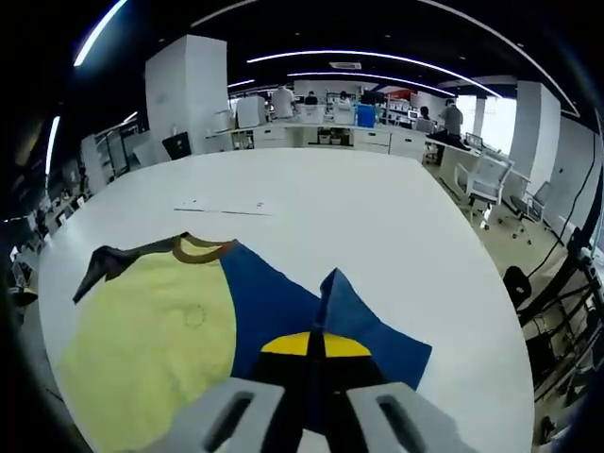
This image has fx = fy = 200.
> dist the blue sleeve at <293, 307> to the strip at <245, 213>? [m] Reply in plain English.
The blue sleeve at <293, 307> and the strip at <245, 213> sit about 0.251 m from each other.
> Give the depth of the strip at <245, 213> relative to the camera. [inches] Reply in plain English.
The strip at <245, 213> lies at roughly 15.7 in from the camera.
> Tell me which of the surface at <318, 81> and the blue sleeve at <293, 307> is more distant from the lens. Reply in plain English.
Seen from the camera, of the surface at <318, 81> and the blue sleeve at <293, 307> the further one is the surface at <318, 81>.
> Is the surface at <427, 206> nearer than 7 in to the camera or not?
Nope
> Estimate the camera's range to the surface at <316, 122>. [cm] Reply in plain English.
Along the camera's viewing axis, the surface at <316, 122> is 196.2 cm out.
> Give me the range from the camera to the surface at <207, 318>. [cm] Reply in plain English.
The surface at <207, 318> appears at a camera distance of 20.0 cm.
